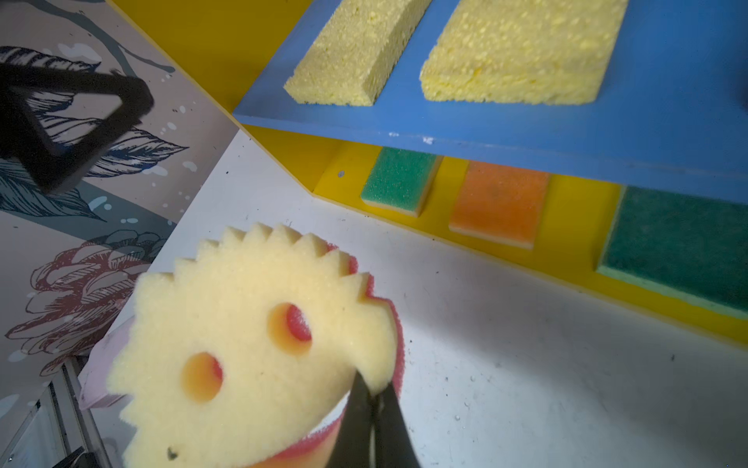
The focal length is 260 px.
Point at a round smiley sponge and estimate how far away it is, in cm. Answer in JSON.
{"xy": [232, 384], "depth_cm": 9.3}
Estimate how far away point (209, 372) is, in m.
0.102
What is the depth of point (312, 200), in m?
0.369
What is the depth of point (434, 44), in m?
0.164
